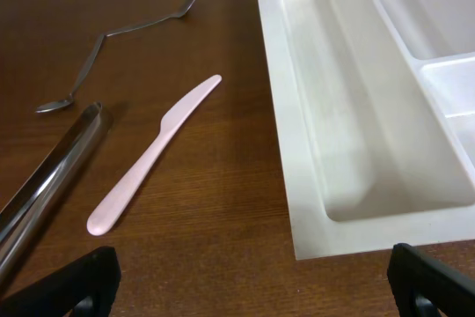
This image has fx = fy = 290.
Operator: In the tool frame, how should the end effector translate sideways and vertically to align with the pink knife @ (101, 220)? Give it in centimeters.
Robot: It's 11.6 centimeters to the left and 6.4 centimeters down in the gripper's frame.
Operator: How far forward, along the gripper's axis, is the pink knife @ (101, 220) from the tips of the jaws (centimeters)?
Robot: 10.1 centimeters or so.
